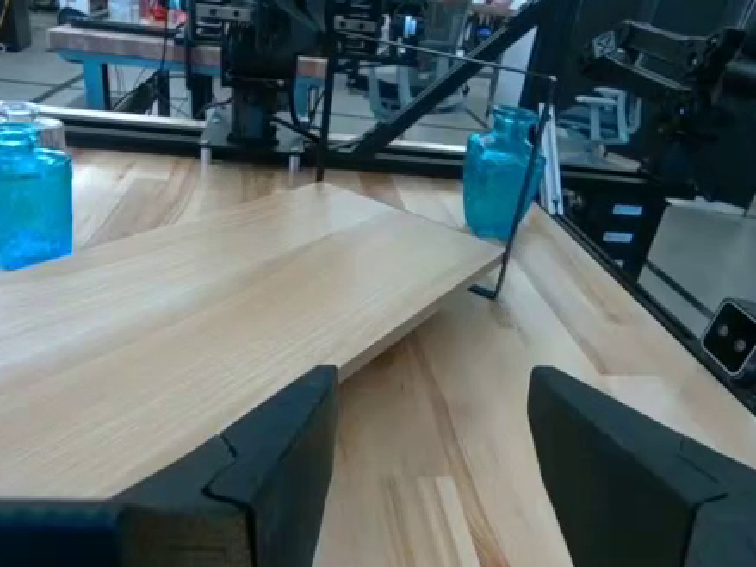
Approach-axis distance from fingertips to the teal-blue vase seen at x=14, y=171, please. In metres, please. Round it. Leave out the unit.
0.28
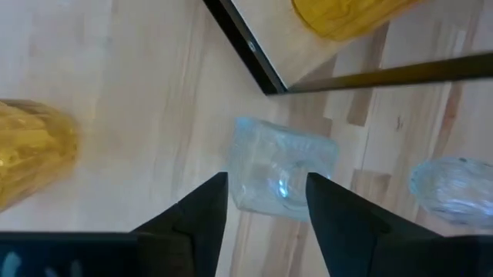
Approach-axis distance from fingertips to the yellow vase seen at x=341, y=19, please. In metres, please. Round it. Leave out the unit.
0.06
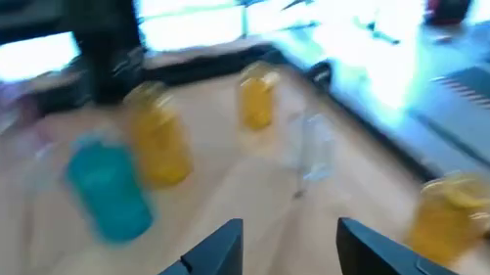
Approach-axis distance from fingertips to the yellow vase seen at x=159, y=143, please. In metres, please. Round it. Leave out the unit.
0.24
